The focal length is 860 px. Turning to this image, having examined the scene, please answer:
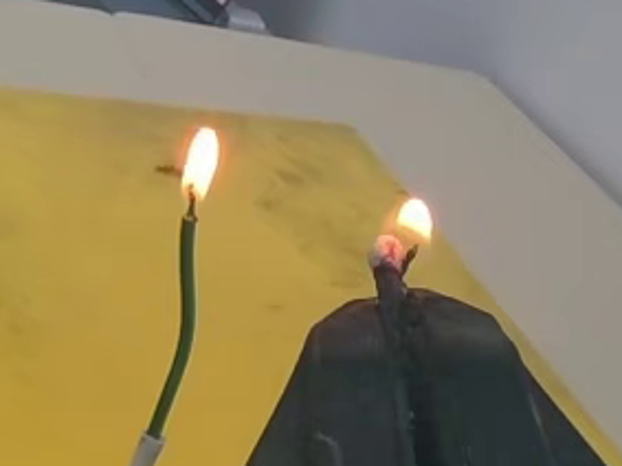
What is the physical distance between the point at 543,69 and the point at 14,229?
57.6 centimetres

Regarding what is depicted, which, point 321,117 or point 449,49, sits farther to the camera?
point 449,49

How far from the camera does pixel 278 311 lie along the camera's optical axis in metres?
0.404

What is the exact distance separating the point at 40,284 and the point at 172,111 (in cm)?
19.6

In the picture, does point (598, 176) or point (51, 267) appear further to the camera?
point (598, 176)

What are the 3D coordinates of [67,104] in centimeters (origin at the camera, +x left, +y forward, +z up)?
(13.8, 48.8, 7.2)

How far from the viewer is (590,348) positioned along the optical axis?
507 millimetres

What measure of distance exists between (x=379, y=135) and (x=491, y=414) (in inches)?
22.82

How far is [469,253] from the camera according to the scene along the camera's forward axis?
1.790 feet

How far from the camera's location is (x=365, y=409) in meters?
0.072

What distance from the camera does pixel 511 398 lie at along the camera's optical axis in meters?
0.073

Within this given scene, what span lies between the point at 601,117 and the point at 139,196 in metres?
0.474

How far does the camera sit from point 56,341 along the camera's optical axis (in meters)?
0.335

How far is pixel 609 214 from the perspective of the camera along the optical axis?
27.29 inches

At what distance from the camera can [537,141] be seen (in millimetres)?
766

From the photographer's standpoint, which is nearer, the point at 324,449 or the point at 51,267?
the point at 324,449

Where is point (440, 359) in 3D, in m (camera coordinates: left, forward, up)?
(-0.012, 0.077, -0.011)

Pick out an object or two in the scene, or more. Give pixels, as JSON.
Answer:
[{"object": "burning match", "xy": [392, 256]}]
